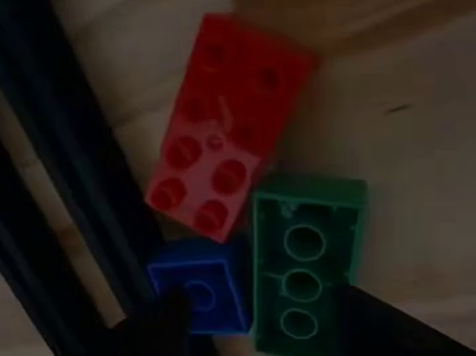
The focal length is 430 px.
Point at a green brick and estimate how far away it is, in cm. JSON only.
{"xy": [309, 208], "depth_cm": 13.1}
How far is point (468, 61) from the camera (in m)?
0.114
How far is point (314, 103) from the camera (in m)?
0.133
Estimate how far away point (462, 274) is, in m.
0.142
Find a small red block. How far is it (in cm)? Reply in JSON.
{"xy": [251, 69], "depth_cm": 11.4}
